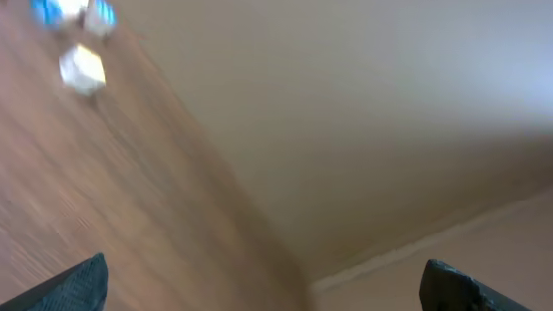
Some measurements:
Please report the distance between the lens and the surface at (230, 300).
430 mm
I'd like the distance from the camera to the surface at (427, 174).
678 mm
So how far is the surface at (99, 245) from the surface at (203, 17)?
406 mm
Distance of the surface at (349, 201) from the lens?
703 mm
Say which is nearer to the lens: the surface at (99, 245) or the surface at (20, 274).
The surface at (20, 274)
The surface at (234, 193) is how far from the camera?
623 mm
